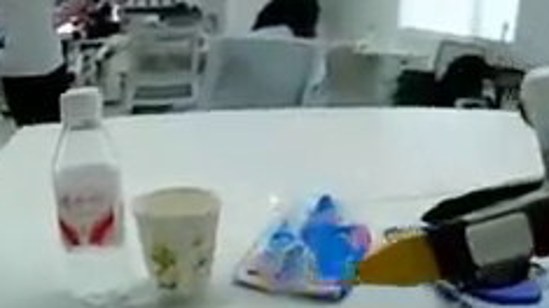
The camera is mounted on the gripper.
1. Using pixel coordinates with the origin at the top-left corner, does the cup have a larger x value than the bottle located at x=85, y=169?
yes
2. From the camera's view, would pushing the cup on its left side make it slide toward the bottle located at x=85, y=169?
no
